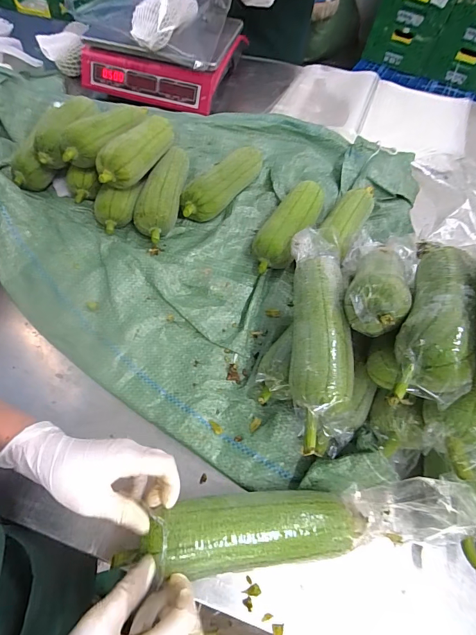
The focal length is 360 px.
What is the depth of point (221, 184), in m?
0.590
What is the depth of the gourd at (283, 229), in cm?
57.1
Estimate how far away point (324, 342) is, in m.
0.382
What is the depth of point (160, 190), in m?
0.582
